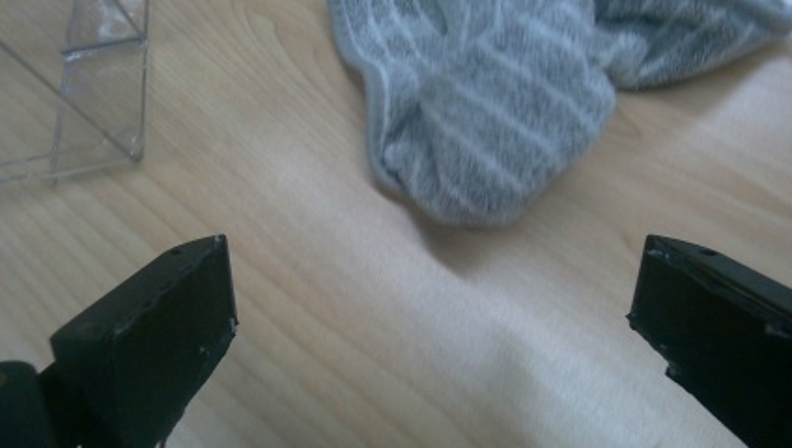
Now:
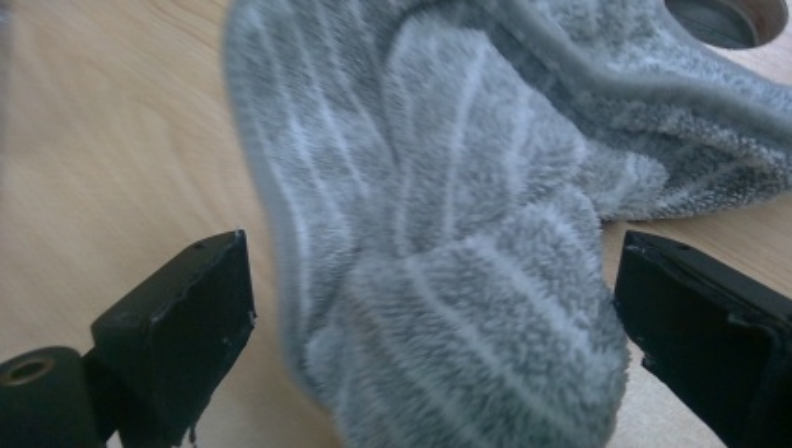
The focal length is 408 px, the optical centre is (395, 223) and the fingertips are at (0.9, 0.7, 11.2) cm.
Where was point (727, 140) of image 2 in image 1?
[687, 8]
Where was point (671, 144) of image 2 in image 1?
[652, 28]
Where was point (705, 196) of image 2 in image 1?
[675, 60]
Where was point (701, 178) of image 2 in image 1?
[672, 47]
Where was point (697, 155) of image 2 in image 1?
[670, 33]
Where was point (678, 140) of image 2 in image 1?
[657, 23]
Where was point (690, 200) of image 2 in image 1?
[665, 64]
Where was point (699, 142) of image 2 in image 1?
[670, 18]
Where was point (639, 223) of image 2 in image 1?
[629, 91]
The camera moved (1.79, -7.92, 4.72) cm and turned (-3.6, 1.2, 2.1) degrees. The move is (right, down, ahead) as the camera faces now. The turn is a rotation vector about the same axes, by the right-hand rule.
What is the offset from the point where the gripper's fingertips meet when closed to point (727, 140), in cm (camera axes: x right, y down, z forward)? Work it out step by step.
In image 1: (687, 8)
Lens distortion: small
Corrected for the turn = (687, 8) rotated by (3.6, -1.2, -2.1) degrees = (676, -33)
Disparity in y = -33 - 140 = -173 px
Pixels from centre = -33 - 223 = -256 px
Depth = (focal length · move down - pixels from centre · move ahead) / disparity = (408 · (-7.92) - (-256) · 4.72) / (-173) = (-3231.36 - (-1208.32)) / (-173) = -2023.04 / (-173) = 11.7 cm
Right of the camera ≈ 9.7 cm
Down from the camera ≈ -2.4 cm
From the fingertips = (right, down, depth) - fingertips = (9.7, -2.4, 11.7) - (0.9, 0.7, 11.2) = (8.8, -3.1, 0.5) cm
Would the fingertips close on that exact spot? no
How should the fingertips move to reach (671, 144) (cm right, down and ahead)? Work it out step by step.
In image 1: (652, 28)
Lens distortion: small
Corrected for the turn = (652, 28) rotated by (3.6, -1.2, -2.1) degrees = (641, -11)
Disparity in y = -11 - 144 = -155 px
Pixels from centre = -11 - 223 = -234 px
Depth = (focal length · move down - pixels from centre · move ahead) / disparity = (408 · (-7.92) - (-234) · 4.72) / (-155) = (-3231.36 - (-1104.48)) / (-155) = -2126.88 / (-155) = 13.7 cm
Right of the camera = (x - centre x) · depth / focal length = (671 - 395) · 13.7 / 408 = 9.3 cm
Down from the camera = (y - centre y) · depth / focal length = (144 - 223) · 13.7 / 408 = -2.7 cm
From the fingertips = (right, down, depth) - fingertips = (9.3, -2.7, 13.7) - (0.9, 0.7, 11.2) = (8.4, -3.4, 2.5) cm
Would the fingertips close on that exact spot? no
